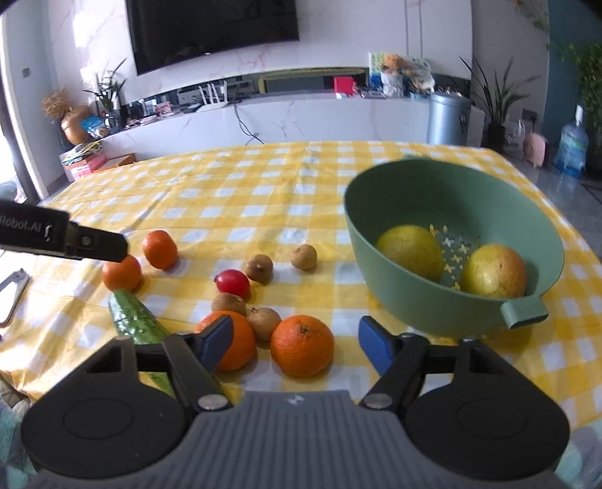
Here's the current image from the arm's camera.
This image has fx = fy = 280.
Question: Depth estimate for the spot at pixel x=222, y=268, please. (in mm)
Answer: About 290 mm

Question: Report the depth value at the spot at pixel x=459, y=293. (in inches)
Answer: About 5.3 in

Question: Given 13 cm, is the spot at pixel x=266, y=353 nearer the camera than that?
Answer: No

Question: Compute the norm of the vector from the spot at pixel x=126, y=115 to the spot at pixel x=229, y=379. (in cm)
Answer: About 255.1 cm

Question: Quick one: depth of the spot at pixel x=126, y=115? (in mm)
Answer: About 1889 mm

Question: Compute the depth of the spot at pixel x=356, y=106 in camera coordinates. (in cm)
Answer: About 152.1 cm

